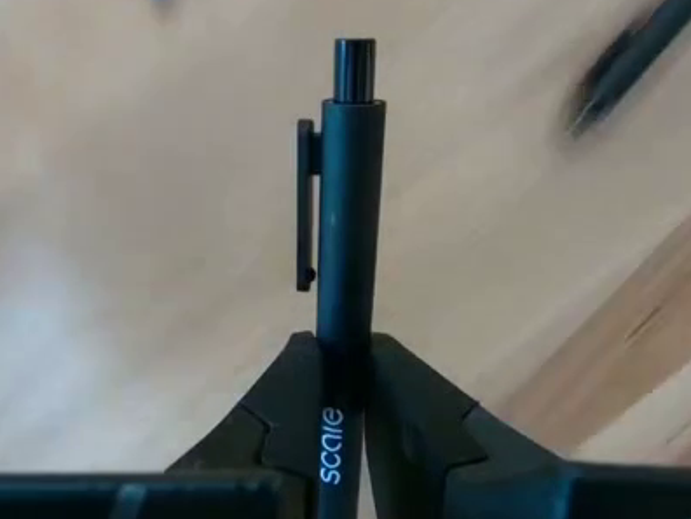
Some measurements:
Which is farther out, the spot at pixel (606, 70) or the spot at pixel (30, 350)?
The spot at pixel (606, 70)
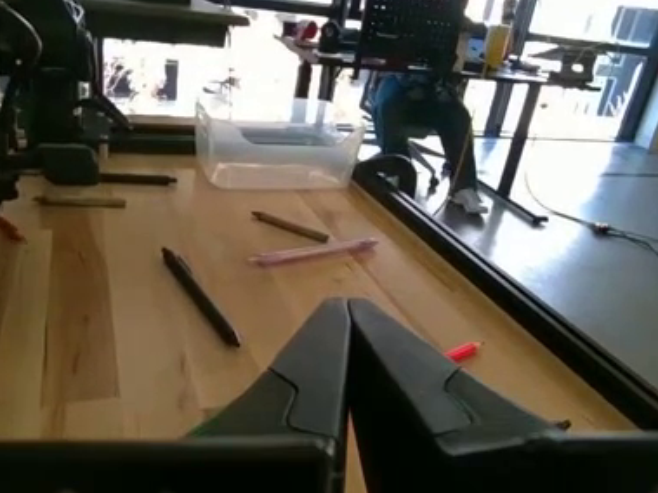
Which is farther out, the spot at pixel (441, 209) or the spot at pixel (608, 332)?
The spot at pixel (441, 209)
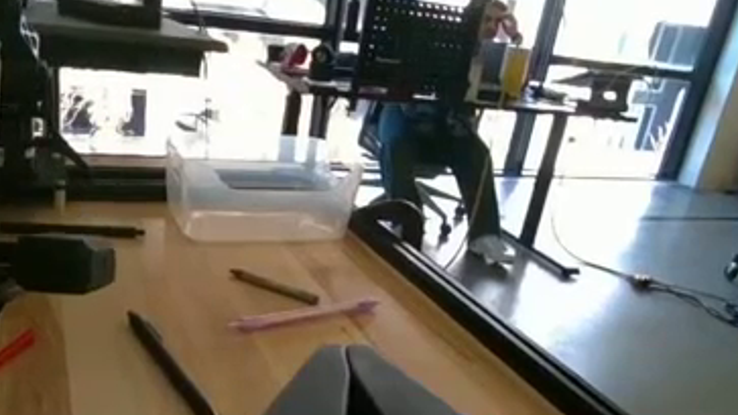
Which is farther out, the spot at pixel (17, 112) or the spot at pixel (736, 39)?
The spot at pixel (736, 39)
